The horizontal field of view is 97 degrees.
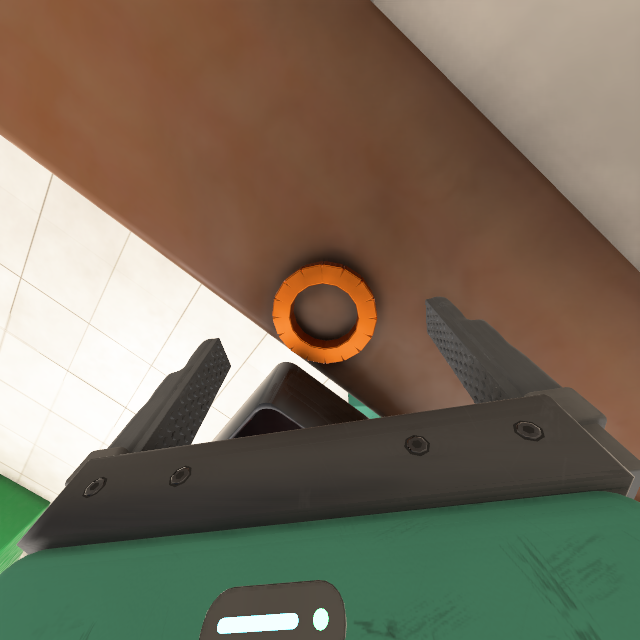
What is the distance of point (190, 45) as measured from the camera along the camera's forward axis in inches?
5.42

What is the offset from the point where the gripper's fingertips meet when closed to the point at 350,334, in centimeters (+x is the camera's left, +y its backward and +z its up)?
(-1.8, -2.2, -0.1)

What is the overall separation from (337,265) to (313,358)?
6.1 centimetres

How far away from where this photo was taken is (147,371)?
120.6 centimetres

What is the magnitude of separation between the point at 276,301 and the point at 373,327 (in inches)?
2.37

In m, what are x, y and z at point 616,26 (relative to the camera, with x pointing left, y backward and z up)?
(-0.072, -0.068, 0.071)

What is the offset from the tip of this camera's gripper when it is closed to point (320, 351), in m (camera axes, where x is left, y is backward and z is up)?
(0.001, -0.025, -0.012)

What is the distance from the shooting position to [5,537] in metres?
1.444

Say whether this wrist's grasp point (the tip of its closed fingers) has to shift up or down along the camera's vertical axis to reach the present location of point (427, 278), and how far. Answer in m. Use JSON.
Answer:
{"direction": "up", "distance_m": 0.033}

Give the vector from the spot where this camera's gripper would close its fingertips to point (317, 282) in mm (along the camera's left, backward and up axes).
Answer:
(2, -9, 30)

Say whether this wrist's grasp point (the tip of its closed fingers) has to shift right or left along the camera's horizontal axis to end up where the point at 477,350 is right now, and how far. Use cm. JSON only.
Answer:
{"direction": "right", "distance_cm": 5.4}

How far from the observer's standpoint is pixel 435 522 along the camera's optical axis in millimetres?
42

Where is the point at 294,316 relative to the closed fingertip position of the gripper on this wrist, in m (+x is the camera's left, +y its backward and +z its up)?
(0.018, -0.029, 0.010)

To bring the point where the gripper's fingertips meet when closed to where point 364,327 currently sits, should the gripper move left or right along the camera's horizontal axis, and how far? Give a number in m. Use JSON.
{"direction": "right", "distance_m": 0.026}

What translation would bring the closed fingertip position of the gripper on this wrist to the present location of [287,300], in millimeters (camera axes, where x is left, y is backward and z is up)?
(20, -15, 20)

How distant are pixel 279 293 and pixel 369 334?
0.059 m

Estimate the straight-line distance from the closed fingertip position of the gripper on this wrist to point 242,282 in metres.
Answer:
0.066

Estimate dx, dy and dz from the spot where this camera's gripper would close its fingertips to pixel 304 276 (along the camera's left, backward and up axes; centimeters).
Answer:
(1.0, -0.8, 3.3)

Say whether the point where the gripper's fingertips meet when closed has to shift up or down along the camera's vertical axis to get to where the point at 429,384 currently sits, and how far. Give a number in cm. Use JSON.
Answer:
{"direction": "down", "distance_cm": 3.6}

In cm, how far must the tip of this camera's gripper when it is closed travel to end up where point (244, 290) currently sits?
6.4
